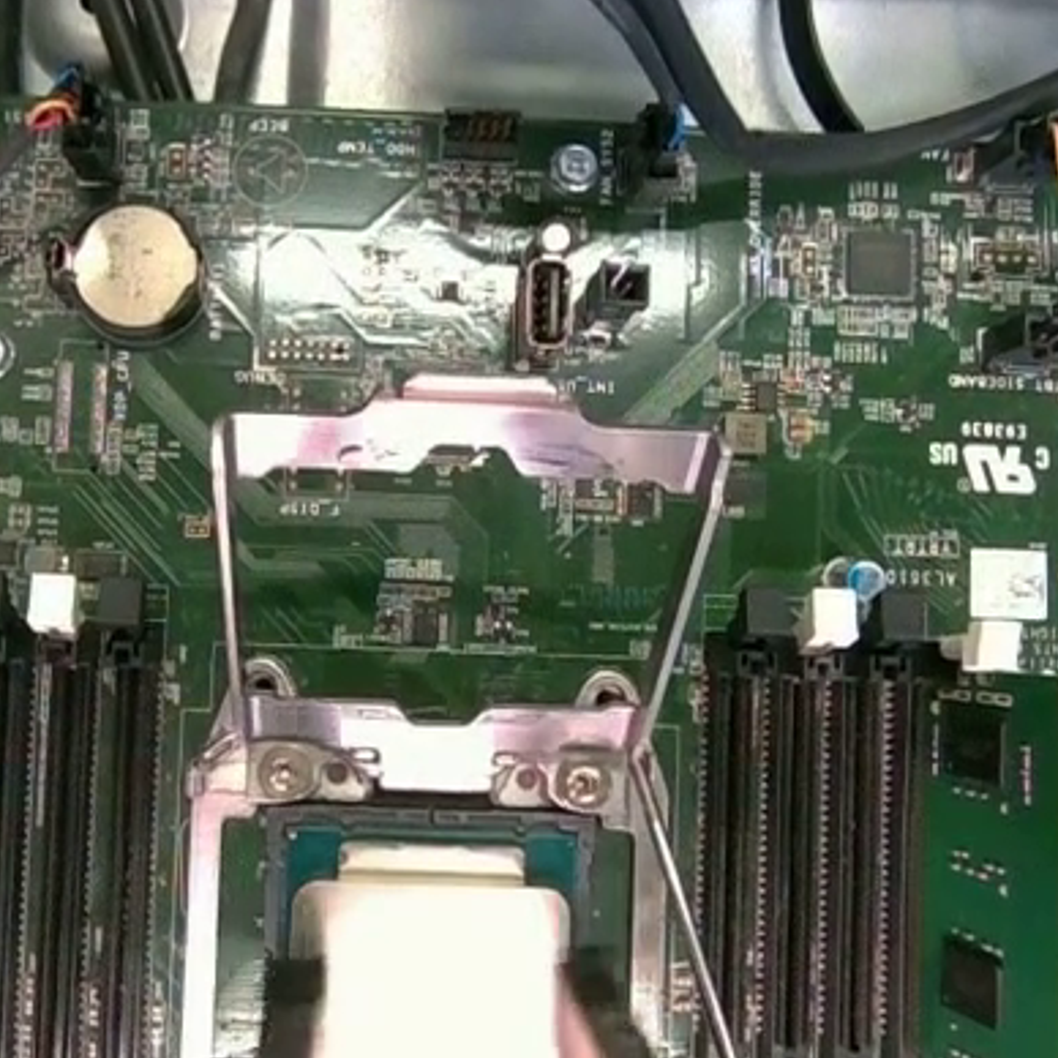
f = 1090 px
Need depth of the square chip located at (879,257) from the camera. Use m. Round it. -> 0.18 metres.
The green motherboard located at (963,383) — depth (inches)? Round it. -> 7 inches.
